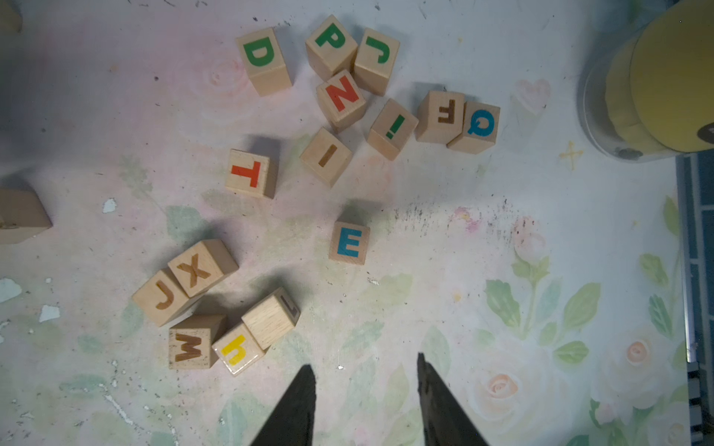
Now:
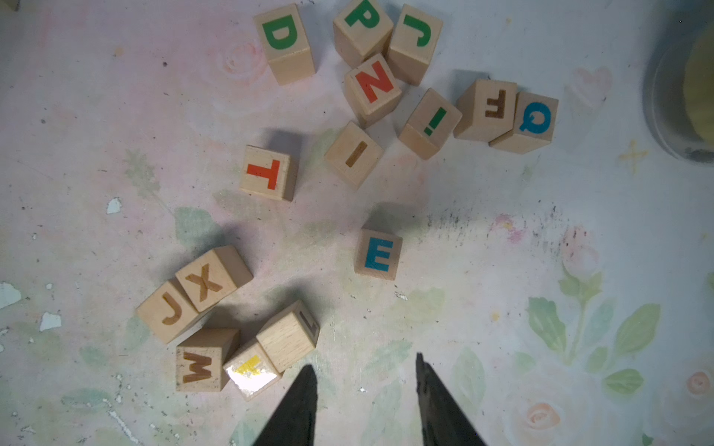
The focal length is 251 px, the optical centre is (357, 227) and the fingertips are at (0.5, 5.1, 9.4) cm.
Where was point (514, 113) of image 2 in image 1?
[463, 119]
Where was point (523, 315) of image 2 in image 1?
[481, 295]
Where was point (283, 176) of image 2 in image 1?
[264, 175]
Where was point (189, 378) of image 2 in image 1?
[181, 357]
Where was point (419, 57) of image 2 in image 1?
[380, 72]
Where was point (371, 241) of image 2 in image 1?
[342, 230]
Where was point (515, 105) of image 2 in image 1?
[463, 112]
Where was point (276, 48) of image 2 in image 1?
[255, 65]
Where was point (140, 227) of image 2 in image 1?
[134, 224]
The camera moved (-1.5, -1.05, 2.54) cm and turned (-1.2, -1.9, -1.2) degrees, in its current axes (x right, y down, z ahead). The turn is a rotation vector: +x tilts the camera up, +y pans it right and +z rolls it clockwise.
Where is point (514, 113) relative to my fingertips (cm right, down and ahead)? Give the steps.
Same point in image 1: (463, 119)
Lens distortion: small
With the camera's turn undone = (463, 119) rotated by (1.2, 1.9, 1.2) degrees = (476, 113)
Disparity in x = 476 - 514 = -38 px
Pixels from centre = 476 - 357 = 119 px
Depth = (focal length · move right - pixels from centre · move ahead) / disparity = (251 · (-1.5) - 119 · 2.54) / (-38) = (-376.5 - 302.26) / (-38) = -678.76 / (-38) = 17.9 cm
Right of the camera ≈ 11.2 cm
Down from the camera ≈ -7.6 cm
Offset = (right, down, depth) - fingertips = (11.2, -7.6, 17.9) - (0.5, 5.1, 9.4) = (10.7, -12.7, 8.5) cm
Between the fingers? no
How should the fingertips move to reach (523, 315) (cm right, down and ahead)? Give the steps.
Same point in image 1: (481, 295)
Lens distortion: small
With the camera's turn undone = (481, 295) rotated by (1.2, 1.9, 1.2) degrees = (489, 293)
Disparity in x = 489 - 523 = -34 px
Pixels from centre = 489 - 357 = 132 px
Depth = (focal length · move right - pixels from centre · move ahead) / disparity = (251 · (-1.5) - 132 · 2.54) / (-34) = (-376.5 - 335.28) / (-34) = -711.78 / (-34) = 20.9 cm
Right of the camera ≈ 13.8 cm
Down from the camera ≈ 6.8 cm
Offset = (right, down, depth) - fingertips = (13.8, 6.8, 20.9) - (0.5, 5.1, 9.4) = (13.3, 1.7, 11.5) cm
Between the fingers? no
